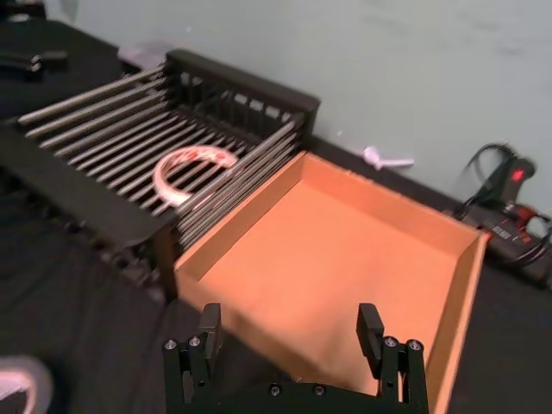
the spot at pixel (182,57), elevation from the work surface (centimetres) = 8.8
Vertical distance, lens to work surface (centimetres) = 24.9
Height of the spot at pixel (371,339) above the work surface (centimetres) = 11.0
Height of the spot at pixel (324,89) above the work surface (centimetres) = 6.3
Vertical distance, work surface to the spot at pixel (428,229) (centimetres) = 1.7
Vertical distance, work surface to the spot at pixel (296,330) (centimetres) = 0.0
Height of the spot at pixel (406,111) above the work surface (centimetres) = 7.5
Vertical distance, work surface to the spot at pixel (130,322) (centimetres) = 0.0
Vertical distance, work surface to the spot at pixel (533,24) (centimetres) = 18.6
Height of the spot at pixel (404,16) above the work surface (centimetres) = 16.8
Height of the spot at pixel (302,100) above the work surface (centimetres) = 8.7
